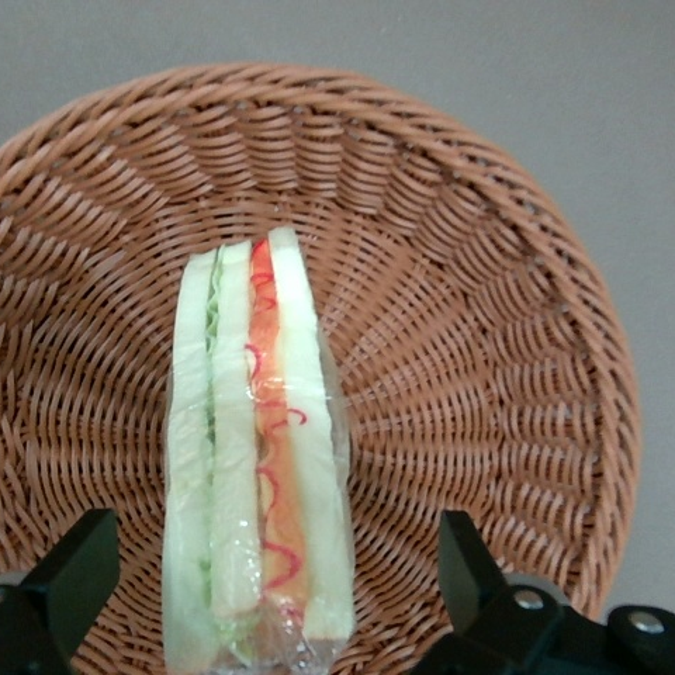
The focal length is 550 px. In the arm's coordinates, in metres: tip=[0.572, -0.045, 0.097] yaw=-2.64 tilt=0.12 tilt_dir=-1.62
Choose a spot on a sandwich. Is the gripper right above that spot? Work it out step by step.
Sandwich: at (260, 463)
Spot straight below the gripper: (282, 519)
Gap right in the image ≈ -0.005 m
Gap up in the image ≈ 0.021 m
Image right, in the arm's axes = (cos(yaw), sin(yaw)) = (cos(-2.64), sin(-2.64)) = (-0.877, -0.481)
Image up, in the arm's axes = (-sin(yaw), cos(yaw)) = (0.481, -0.877)
Move = gap right × image right + gap up × image up = -0.005 × (-0.877, -0.481) + 0.021 × (0.481, -0.877) = (0.014, -0.016) m
Target = tip + move = (0.572, -0.045) + (0.014, -0.016) = (0.586, -0.061) m
Distance to move = √(0.014² + (-0.016)²) = 0.021 m
Lined up (within 0.02 m)? 0.021 ≥ 0.02, so no
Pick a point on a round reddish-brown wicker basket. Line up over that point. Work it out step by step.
Round reddish-brown wicker basket: at (473, 352)
Spot straight below the gripper: (282, 519)
Gap right in the image ≈ 0.086 m
Gap up in the image ≈ 0.042 m
Image right, in the arm's axes = (cos(yaw), sin(yaw)) = (cos(-2.64), sin(-2.64)) = (-0.877, -0.481)
Image up, in the arm's axes = (-sin(yaw), cos(yaw)) = (0.481, -0.877)
Move = gap right × image right + gap up × image up = 0.086 × (-0.877, -0.481) + 0.042 × (0.481, -0.877) = (-0.055, -0.078) m
Target = tip + move = (0.572, -0.045) + (-0.055, -0.078) = (0.517, -0.123) m
Distance to move = √((-0.055)² + (-0.078)²) = 0.095 m
Lined up before moving (within 0.02 m)? 0.095 ≥ 0.02, so no
